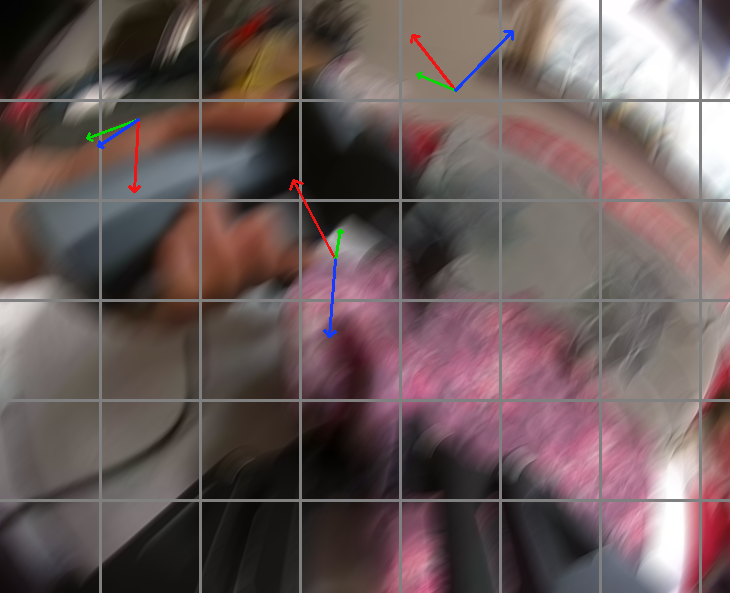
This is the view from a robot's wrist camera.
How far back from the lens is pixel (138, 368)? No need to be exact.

144 millimeters.

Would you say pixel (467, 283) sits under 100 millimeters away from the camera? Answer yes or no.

No.

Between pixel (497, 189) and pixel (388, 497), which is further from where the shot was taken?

Pixel (497, 189).

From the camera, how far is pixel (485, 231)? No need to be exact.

296 millimeters.

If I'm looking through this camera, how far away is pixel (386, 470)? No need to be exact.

72 millimeters.

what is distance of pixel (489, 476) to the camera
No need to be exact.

67 millimeters.

